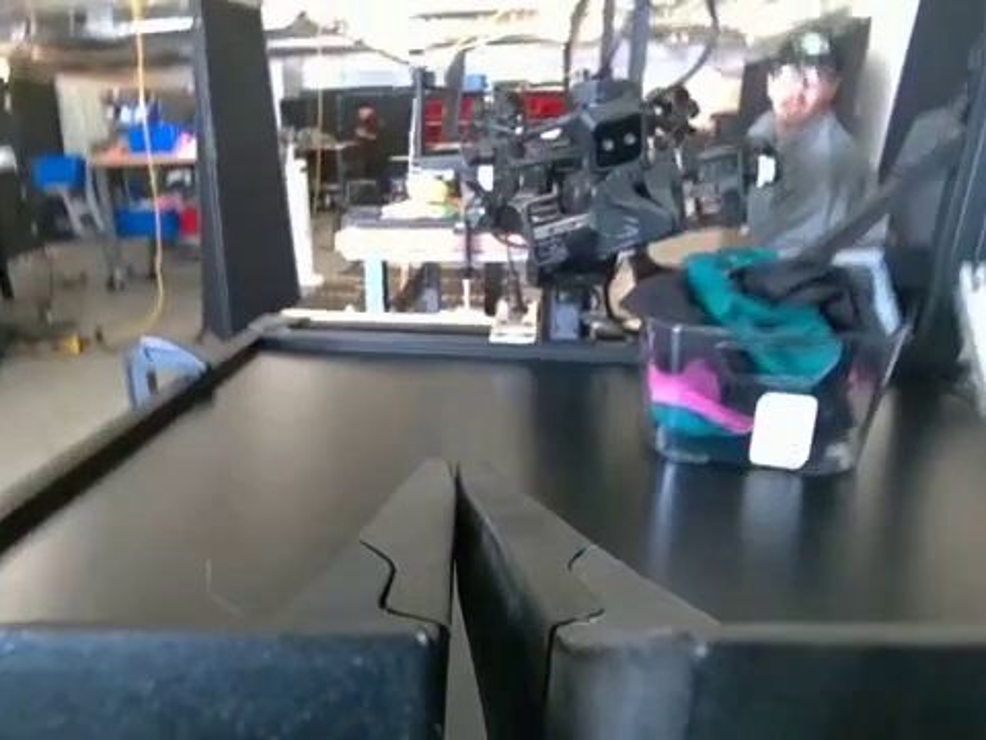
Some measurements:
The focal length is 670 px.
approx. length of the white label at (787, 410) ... 58 mm.
